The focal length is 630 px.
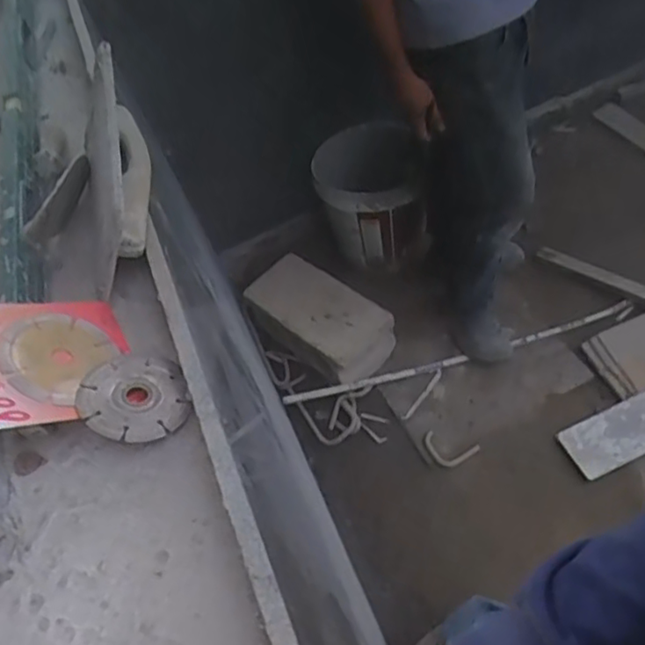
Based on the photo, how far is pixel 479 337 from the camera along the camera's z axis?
151.7 centimetres

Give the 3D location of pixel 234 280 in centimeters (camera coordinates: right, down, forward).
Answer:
(-24.6, -11.6, 176.1)

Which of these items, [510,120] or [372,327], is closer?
[510,120]

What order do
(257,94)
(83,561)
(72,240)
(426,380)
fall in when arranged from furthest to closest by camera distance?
1. (426,380)
2. (257,94)
3. (72,240)
4. (83,561)

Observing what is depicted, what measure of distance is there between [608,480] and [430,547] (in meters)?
0.403

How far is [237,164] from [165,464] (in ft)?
3.531

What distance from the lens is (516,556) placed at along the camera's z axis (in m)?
1.346

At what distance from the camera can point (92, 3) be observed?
1.345 m

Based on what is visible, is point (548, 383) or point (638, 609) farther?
point (548, 383)

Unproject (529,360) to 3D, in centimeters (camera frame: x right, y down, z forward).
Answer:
(48.4, 8.9, 148.0)

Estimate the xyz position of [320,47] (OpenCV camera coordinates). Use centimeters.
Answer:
(-0.4, -49.9, 115.0)

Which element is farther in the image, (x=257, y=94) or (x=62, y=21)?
(x=257, y=94)

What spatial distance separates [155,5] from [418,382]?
99.5 cm

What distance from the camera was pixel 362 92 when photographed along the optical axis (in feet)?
3.913

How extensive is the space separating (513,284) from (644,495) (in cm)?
54.4

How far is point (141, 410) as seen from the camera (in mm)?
557

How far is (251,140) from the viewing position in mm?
1457

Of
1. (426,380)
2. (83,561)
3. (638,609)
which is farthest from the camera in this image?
(426,380)

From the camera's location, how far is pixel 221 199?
158.0cm

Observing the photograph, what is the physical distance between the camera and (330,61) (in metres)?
1.169

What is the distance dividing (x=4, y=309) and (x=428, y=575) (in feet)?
3.692

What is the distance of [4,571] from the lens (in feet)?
1.696

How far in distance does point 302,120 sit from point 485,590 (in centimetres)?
107.6
